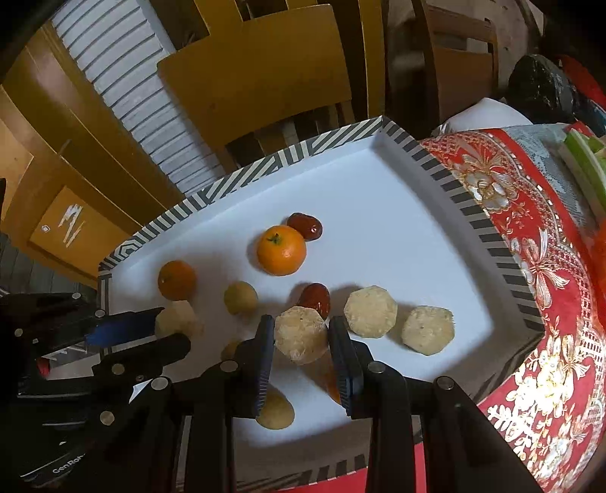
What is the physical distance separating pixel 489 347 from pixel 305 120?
27.99 inches

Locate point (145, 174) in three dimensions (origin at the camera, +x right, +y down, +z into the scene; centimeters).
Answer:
(-40.7, -23.0, 48.8)

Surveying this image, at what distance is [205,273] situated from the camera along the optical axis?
0.187 m

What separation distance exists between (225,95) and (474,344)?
0.565 metres

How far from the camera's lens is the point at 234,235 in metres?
0.196

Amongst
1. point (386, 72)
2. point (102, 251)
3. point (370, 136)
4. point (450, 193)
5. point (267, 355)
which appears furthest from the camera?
point (386, 72)

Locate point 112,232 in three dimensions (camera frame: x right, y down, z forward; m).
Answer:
(-0.493, -0.077, 0.467)

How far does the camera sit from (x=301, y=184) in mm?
203

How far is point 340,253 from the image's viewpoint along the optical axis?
17.0 cm

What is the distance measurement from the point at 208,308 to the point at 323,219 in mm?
117

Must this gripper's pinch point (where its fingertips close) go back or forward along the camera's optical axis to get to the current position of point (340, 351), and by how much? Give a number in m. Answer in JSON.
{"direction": "back", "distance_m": 0.040}

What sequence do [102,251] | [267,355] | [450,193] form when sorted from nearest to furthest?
[267,355], [450,193], [102,251]

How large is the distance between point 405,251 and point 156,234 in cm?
22.0

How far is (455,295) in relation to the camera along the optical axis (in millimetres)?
139

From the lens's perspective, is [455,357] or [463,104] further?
[463,104]

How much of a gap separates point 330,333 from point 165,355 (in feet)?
0.292

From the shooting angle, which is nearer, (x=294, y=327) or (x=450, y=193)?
(x=294, y=327)

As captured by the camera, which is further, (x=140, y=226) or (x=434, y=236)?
(x=140, y=226)

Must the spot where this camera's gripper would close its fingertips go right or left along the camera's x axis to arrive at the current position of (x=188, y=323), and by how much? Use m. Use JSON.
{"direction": "left", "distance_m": 0.067}

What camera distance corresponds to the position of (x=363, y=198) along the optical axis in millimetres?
185

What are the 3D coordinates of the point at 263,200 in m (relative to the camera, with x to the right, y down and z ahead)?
(-0.033, -0.056, 0.205)

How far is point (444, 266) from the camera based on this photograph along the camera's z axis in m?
0.149

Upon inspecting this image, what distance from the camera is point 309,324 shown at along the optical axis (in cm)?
11.7

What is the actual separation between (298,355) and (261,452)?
0.302 feet

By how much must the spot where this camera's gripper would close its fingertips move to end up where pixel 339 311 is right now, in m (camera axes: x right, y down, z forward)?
(0.026, -0.003, 0.024)

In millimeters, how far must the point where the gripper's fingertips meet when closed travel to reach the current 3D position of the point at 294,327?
14

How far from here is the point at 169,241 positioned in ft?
0.685
